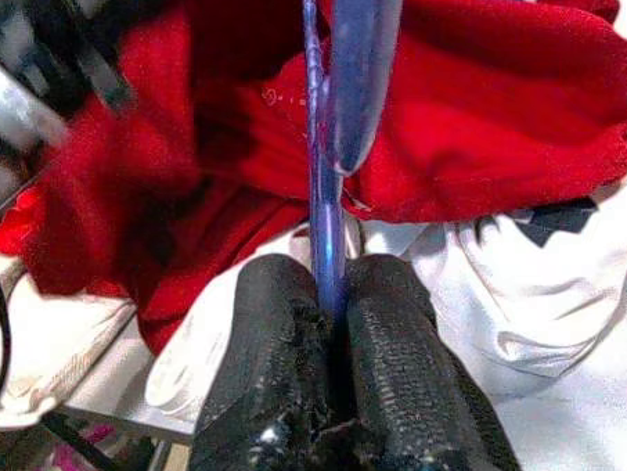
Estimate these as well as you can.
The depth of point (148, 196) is 28 centimetres.
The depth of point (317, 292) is 9 centimetres.
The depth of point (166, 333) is 34 centimetres.
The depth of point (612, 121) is 23 centimetres.
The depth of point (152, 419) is 33 centimetres.
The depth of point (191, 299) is 32 centimetres.
